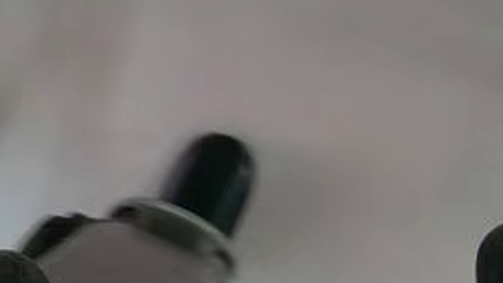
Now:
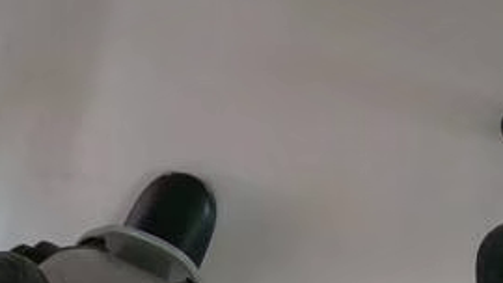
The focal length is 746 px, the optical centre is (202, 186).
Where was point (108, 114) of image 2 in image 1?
[145, 74]
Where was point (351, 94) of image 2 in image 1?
[392, 54]
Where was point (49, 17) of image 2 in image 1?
out of view
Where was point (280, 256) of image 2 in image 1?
[316, 218]
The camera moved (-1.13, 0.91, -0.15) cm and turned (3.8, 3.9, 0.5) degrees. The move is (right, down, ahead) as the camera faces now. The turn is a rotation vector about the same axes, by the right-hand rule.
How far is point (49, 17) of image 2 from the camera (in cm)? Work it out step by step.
In image 1: out of view, so can't triangulate
Estimated depth ≈ 61.4 cm
